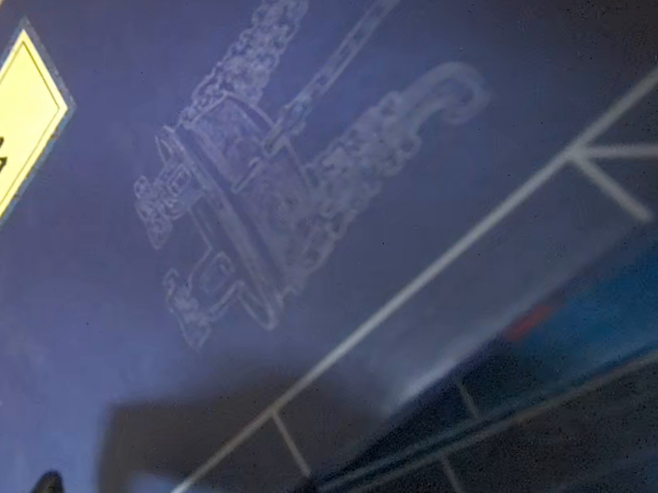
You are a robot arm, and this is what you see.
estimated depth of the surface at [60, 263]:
11.1 centimeters
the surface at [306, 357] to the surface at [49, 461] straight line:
6.5 centimeters
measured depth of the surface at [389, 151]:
8.4 centimeters
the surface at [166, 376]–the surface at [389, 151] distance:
5.4 centimeters
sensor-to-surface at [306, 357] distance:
8.8 centimeters
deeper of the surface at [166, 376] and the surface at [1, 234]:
the surface at [1, 234]
